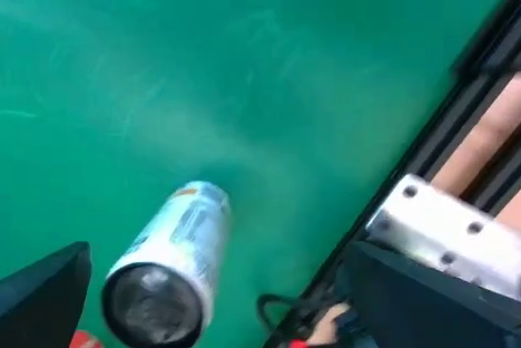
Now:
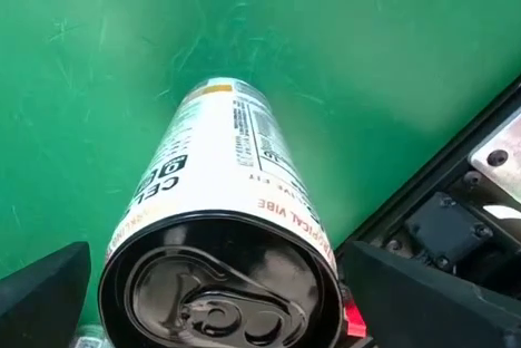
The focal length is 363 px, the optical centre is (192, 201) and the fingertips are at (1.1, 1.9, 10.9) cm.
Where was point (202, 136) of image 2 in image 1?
[159, 226]
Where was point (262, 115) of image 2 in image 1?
[205, 212]
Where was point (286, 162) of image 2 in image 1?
[201, 240]
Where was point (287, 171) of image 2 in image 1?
[195, 246]
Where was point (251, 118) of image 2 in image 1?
[193, 215]
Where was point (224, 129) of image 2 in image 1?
[172, 223]
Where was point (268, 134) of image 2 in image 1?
[200, 224]
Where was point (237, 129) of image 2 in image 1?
[179, 223]
